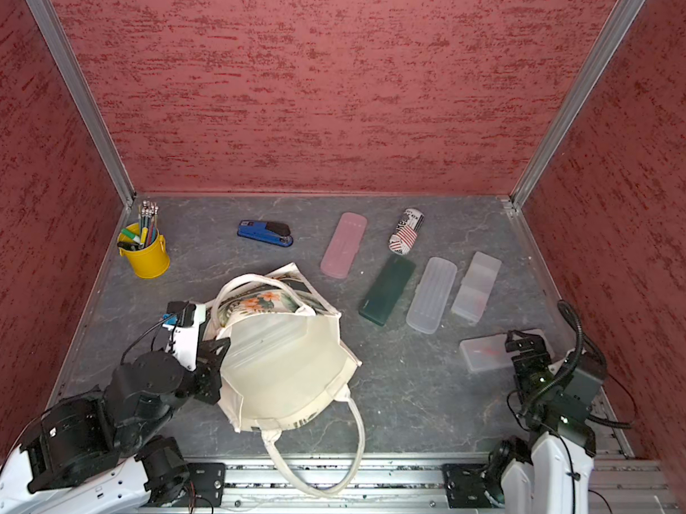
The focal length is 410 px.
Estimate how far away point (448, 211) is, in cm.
120.1
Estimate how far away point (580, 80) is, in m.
0.952
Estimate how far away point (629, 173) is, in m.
0.851
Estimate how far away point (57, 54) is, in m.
0.897
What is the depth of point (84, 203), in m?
1.042
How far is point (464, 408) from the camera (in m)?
0.851
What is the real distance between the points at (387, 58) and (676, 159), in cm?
58.3
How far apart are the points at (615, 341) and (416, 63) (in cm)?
75.7
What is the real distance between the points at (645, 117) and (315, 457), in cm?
94.0
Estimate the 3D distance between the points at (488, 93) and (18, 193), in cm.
106.3
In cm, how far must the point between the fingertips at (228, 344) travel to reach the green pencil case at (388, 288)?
49.9
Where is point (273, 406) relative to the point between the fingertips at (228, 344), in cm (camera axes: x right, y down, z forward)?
6.6, 14.6, 10.6
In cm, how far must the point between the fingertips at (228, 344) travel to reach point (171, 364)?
19.3
